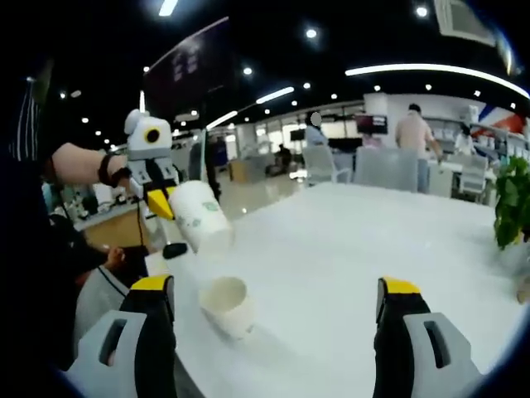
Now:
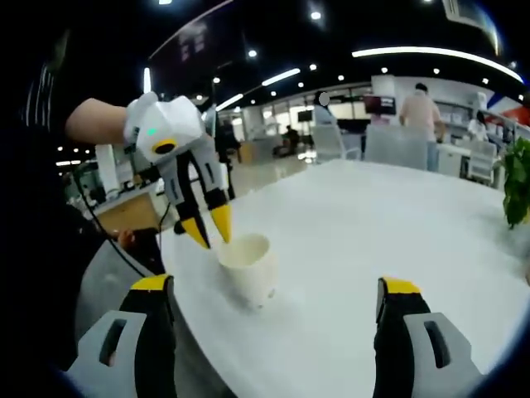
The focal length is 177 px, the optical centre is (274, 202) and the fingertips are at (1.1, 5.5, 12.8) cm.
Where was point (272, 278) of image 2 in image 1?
[252, 317]
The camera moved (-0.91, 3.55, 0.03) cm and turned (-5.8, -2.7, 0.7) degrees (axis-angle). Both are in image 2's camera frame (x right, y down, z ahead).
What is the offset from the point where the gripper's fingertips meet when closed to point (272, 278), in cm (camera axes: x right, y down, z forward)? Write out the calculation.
In image 1: (252, 317)
Lens distortion: too large to triangulate
Depth by eye ≈ 22.2 cm
Right of the camera ≈ -0.3 cm
Down from the camera ≈ 10.2 cm
From the fingertips = (right, down, depth) − fingertips = (-0.3, 10.2, 22.2) − (1.1, 5.5, 12.8) = (-1.4, 4.7, 9.4) cm
Between the fingers? no
